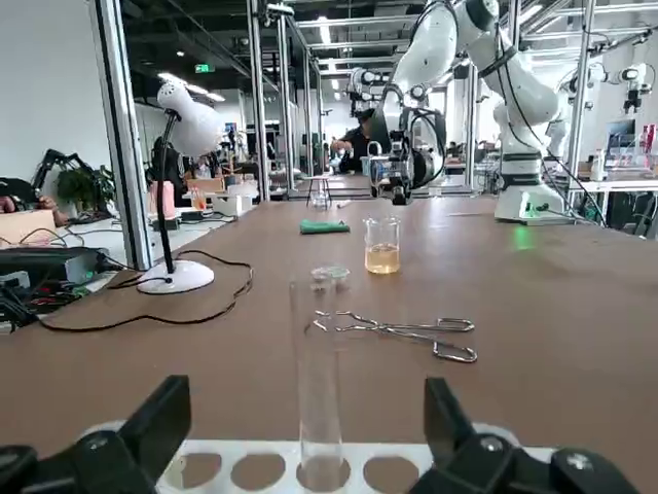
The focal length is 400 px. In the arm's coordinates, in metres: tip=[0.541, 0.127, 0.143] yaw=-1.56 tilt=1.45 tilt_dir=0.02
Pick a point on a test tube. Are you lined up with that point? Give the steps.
Test tube: pixel (319, 382)
Where the gripper would land if lowered straight down: (317, 473)
Gap right in the image: about -0.015 m
Gap up in the image: about 0.217 m
Image right, in the arm's axes = (cos(yaw), sin(yaw)) = (cos(-1.56), sin(-1.56)) = (0.011, -1.000)
Image up, in the arm's axes = (-sin(yaw), cos(yaw)) = (1.000, 0.011)
Move = gap right * image right + gap up * image up = -0.015 * (0.011, -1.000) + 0.217 * (1.000, 0.011) = (0.217, 0.017) m
Target = tip + move = (0.541, 0.127) + (0.217, 0.017) = (0.758, 0.144) m
Distance to move = sqrt(0.217^2 + 0.017^2) = 0.218 m
Lined up (within 0.02 m)? 0.218 >= 0.02, so no
